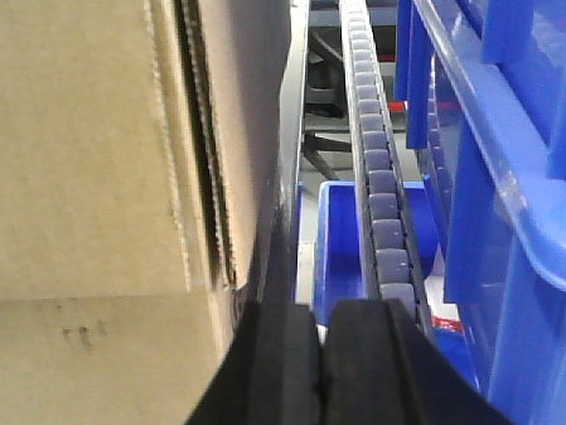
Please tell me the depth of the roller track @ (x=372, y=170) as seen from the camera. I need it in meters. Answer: 0.570
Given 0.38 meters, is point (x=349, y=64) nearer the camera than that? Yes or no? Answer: no
